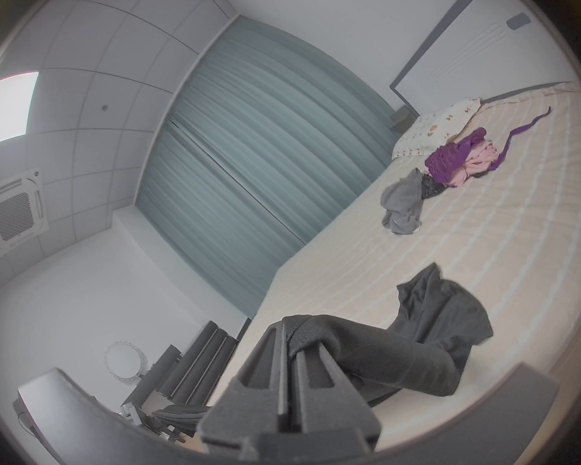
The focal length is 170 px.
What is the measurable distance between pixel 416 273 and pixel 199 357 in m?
2.444

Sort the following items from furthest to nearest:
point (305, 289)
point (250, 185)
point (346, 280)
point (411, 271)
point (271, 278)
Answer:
point (271, 278), point (250, 185), point (305, 289), point (346, 280), point (411, 271)

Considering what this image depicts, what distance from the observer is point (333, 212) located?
1.755 m

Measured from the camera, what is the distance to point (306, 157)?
161.7cm

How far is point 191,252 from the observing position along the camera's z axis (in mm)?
2332

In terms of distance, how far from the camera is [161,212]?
2.209 m

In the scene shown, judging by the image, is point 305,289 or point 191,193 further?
point 191,193

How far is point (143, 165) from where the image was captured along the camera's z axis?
1947mm

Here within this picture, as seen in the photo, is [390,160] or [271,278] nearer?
[390,160]

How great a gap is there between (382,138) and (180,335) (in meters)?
3.487

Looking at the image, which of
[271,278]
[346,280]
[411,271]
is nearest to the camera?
[411,271]

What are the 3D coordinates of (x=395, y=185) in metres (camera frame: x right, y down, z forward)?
(0.399, -0.178, 0.566)

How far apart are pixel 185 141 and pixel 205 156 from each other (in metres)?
0.392

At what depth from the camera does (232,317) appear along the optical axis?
2396mm

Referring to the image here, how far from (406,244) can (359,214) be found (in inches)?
22.90

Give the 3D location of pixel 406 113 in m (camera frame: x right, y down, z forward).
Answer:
(1.011, -1.033, 1.098)

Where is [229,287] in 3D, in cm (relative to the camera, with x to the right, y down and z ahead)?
(-94.9, 85.8, 243.2)

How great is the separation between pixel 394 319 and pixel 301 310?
454 millimetres

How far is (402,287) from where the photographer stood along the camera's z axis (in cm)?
34.5

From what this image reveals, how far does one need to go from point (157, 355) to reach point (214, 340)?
0.827 meters

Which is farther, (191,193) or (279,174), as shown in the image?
(191,193)

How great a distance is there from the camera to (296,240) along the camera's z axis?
6.368 ft
